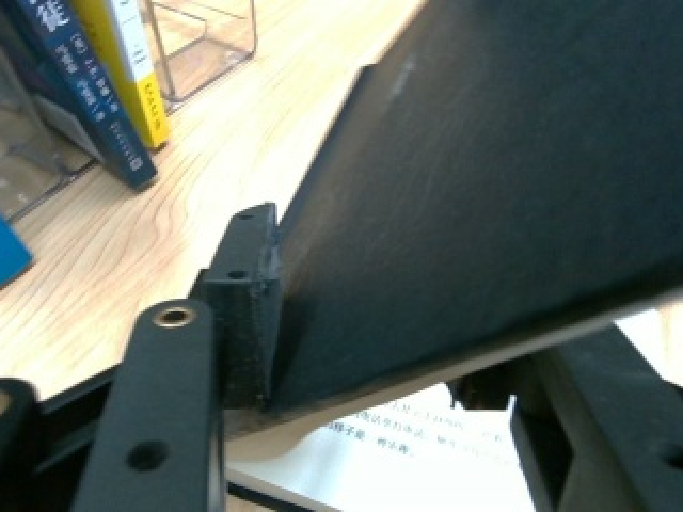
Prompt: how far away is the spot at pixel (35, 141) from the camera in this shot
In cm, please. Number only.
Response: 23.9

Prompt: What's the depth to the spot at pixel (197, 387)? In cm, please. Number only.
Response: 5.9

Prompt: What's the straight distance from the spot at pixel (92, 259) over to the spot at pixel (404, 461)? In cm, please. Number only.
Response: 15.7

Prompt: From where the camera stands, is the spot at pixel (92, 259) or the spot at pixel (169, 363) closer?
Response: spot at pixel (169, 363)

